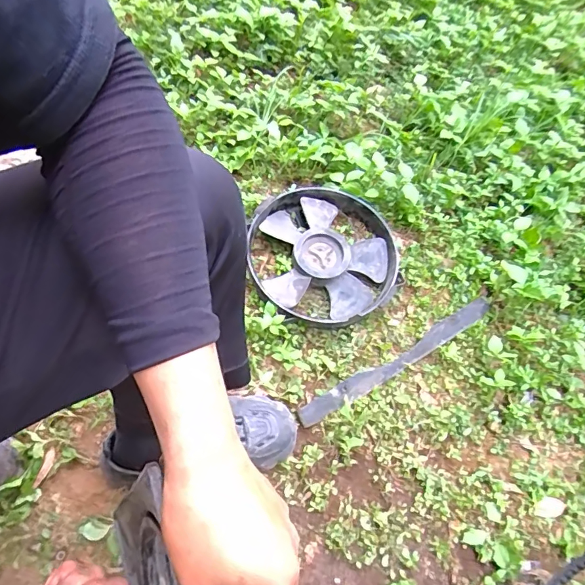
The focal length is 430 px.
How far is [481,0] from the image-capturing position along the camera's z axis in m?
1.09

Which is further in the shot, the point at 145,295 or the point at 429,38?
the point at 429,38

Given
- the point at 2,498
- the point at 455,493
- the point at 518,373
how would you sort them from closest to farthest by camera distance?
the point at 2,498 < the point at 455,493 < the point at 518,373

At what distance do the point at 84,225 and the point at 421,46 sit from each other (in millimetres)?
1095

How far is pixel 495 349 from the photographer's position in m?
0.80

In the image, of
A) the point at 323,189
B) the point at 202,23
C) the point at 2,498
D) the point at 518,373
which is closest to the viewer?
the point at 2,498

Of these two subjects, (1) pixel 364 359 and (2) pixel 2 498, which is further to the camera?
(1) pixel 364 359

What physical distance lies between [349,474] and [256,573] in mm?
520

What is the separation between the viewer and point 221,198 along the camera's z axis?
35.3 cm

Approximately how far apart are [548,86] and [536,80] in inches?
1.29

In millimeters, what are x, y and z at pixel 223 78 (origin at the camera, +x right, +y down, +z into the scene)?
(-156, -487, 985)

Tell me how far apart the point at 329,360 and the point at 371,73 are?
0.73 m

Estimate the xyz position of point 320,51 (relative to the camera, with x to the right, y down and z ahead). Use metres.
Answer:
(0.066, -0.572, 1.028)

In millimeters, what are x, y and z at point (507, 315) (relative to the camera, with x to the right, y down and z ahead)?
(426, 46, 858)

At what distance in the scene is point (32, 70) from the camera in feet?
0.69

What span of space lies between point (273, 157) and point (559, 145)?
61.7 cm

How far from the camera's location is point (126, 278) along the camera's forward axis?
25.2 cm

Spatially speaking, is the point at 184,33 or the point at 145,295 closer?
the point at 145,295

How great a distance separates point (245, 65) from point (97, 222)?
94.2 cm

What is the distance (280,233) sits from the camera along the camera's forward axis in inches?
34.26

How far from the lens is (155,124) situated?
256 mm

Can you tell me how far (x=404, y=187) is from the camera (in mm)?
895

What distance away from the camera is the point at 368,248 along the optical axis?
0.85m
